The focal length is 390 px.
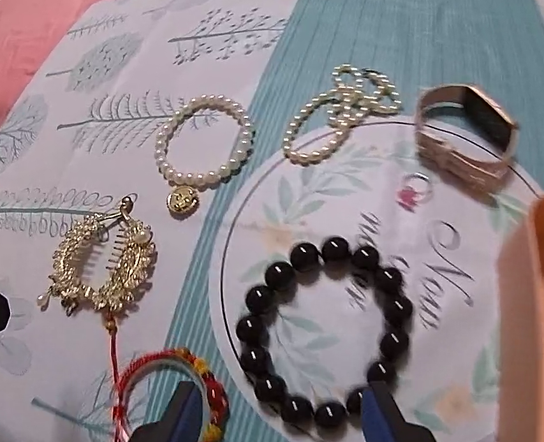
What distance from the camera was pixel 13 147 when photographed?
0.322 m

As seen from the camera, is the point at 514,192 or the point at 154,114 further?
the point at 154,114

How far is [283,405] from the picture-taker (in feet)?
0.531

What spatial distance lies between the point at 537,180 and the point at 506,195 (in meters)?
0.028

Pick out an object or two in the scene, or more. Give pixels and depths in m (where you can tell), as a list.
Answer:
- pearl bracelet [204, 143]
- pearl strand [338, 111]
- watch [465, 137]: 0.222 m
- red woven bracelet [210, 391]
- pink stone [414, 191]: 0.210 m
- black bead bracelet [325, 335]

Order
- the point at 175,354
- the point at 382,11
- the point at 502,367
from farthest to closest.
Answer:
1. the point at 382,11
2. the point at 175,354
3. the point at 502,367

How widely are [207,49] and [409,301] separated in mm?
260

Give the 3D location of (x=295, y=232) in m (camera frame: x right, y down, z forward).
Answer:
(0.013, 0.006, 0.213)

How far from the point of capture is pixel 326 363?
0.579 ft

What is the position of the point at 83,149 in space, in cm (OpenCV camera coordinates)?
(-15.1, -6.3, 28.7)

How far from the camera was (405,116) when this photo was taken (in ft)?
0.779

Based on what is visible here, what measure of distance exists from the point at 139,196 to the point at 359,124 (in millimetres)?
149

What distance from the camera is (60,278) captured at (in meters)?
0.220

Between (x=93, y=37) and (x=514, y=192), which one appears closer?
(x=514, y=192)

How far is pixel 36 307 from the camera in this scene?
8.92 inches

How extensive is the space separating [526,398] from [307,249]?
0.125m

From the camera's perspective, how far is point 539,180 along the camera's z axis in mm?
199

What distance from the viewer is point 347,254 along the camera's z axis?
0.193m
